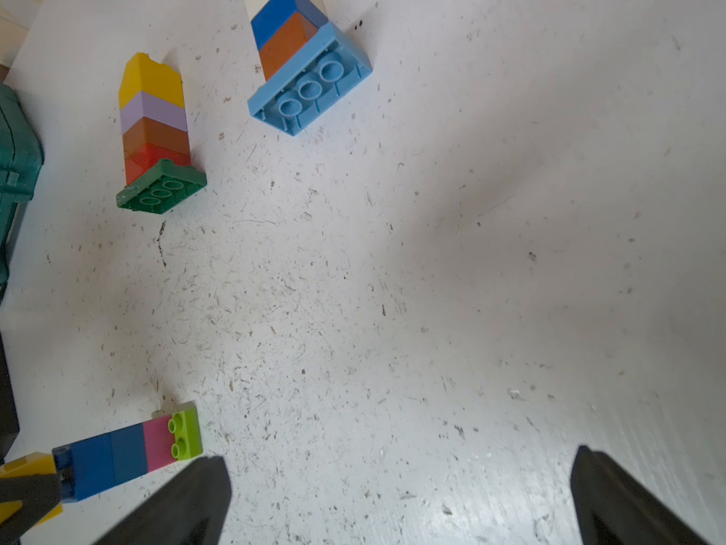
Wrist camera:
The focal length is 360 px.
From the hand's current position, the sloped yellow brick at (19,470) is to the left.
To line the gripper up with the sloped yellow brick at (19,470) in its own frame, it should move 21.1 centimeters to the left and 9.3 centimeters down.
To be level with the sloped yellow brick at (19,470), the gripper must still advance 7.0 centimeters.
